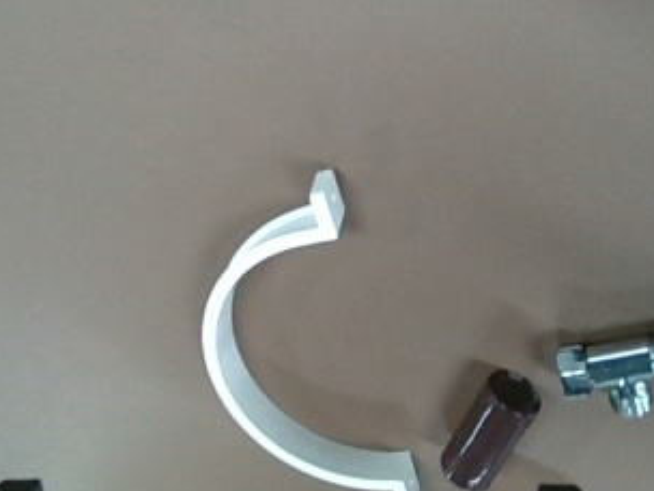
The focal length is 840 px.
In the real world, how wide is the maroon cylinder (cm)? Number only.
2.7
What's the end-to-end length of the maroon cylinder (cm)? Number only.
6.6
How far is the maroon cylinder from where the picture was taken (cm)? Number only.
40.8
